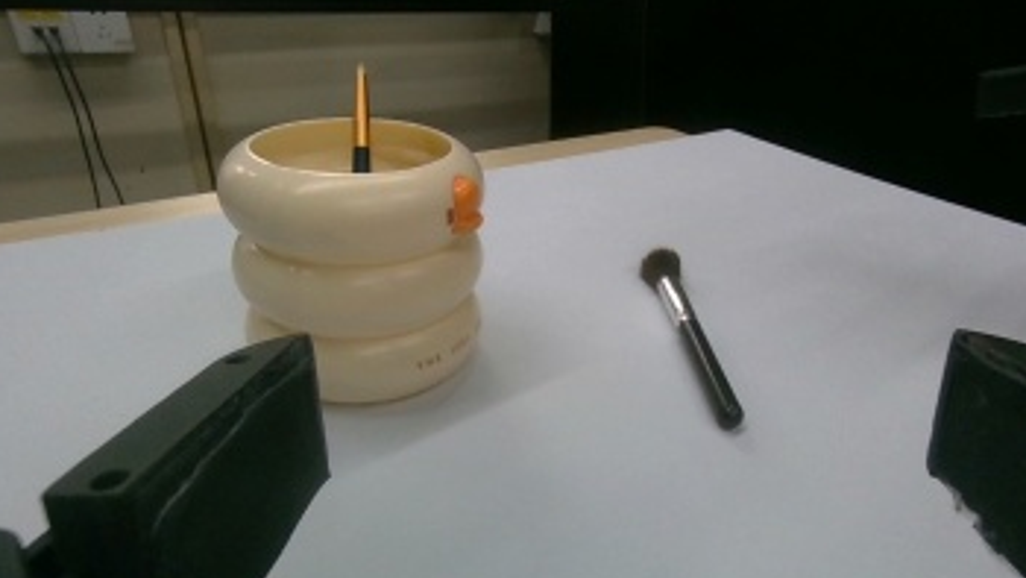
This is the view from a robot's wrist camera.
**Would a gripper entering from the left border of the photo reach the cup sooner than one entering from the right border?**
yes

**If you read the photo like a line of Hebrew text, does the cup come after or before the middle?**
after

